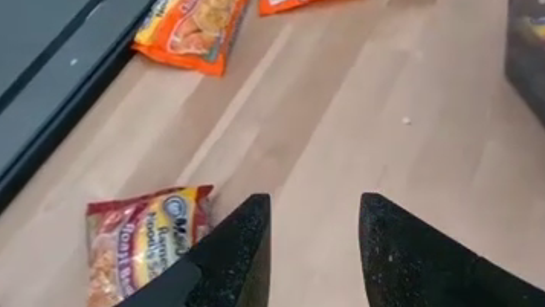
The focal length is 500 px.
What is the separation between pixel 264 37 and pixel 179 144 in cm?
15.4

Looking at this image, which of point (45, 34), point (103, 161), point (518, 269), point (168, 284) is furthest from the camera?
point (45, 34)

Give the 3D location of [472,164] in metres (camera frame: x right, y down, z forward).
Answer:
(0.165, 0.008, 0.410)

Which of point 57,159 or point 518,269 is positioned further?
point 57,159

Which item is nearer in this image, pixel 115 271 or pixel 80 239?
pixel 115 271

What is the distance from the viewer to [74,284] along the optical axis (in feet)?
1.381

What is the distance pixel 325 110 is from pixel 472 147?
133 mm

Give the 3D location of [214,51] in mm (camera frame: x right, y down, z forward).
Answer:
(-61, -108, 517)

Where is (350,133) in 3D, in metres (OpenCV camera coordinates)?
(0.070, -0.018, 0.449)

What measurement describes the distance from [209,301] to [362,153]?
1.259 feet

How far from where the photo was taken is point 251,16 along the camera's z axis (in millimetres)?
558

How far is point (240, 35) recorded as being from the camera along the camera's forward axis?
54.4 cm

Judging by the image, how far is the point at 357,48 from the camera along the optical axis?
501 millimetres

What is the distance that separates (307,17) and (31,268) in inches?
14.55

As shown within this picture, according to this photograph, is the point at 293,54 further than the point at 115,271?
Yes

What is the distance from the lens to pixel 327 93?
478mm

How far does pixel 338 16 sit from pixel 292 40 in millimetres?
58

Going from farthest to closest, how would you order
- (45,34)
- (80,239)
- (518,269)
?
(45,34)
(80,239)
(518,269)

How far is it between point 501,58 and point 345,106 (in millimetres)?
152

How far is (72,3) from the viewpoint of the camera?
205.3 cm

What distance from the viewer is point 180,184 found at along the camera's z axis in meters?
0.455

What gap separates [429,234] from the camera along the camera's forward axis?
8.5cm

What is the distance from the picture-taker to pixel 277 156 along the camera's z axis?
1.478ft
